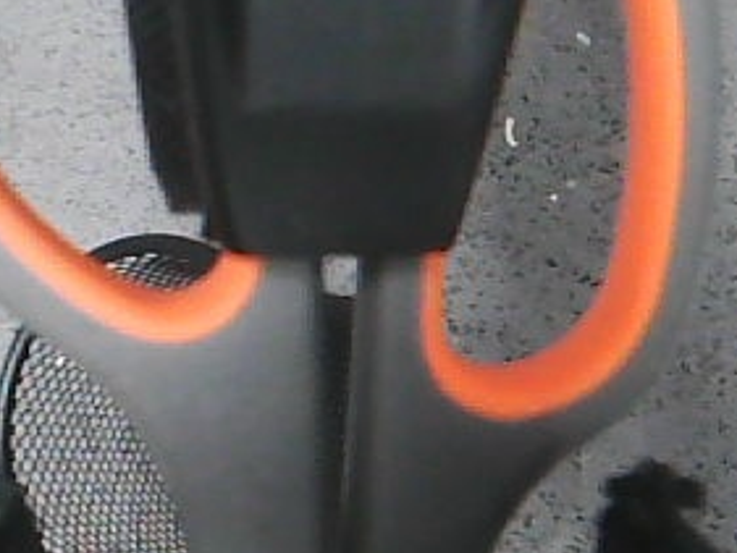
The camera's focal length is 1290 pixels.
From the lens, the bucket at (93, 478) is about 33.6 cm away.
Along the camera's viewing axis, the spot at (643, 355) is 11.2 cm out.
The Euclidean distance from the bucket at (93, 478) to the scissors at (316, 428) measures 22.4 cm.
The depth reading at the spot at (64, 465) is 33.1 cm.
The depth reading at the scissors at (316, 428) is 12.5 cm.
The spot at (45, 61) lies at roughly 46.5 cm from the camera.
